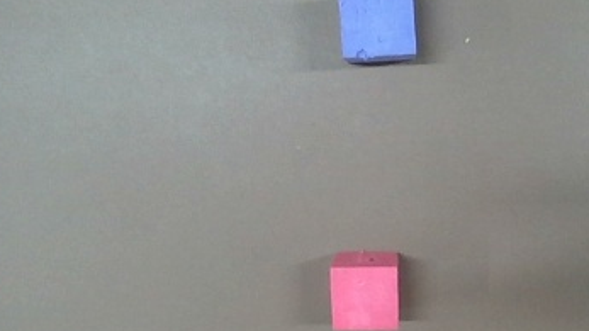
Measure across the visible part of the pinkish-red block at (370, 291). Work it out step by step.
Actual size: about 5.9 cm
Edge pixels: (331, 291), (398, 291)
Size in the image = 398 - 331 = 67 px
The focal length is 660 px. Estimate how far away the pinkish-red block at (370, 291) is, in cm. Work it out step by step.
Distance = focal length * actual size / size in the image = 660 * 5.9 / 67 = 58.1 cm
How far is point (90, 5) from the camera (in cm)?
59.6
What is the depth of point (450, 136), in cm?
61.6
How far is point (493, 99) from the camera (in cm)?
60.8
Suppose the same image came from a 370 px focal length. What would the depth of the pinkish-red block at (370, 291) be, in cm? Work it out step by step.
Distance = focal length * actual size / size in the image = 370 * 5.9 / 67 = 32.6 cm
